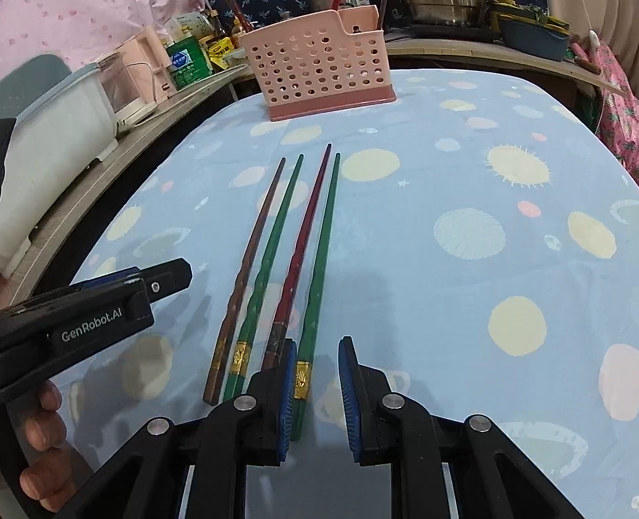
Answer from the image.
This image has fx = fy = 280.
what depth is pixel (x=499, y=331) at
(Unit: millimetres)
Depth: 122 millimetres.
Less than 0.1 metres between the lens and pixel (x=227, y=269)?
No
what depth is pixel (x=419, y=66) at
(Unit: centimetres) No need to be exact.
Looks like 55 centimetres.
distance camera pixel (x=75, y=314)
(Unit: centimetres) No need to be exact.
About 7 centimetres from the camera.
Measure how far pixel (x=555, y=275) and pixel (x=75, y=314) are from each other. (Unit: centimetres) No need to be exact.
Roughly 23 centimetres in a straight line.
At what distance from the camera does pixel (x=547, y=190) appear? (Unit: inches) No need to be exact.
Maybe 7 inches.
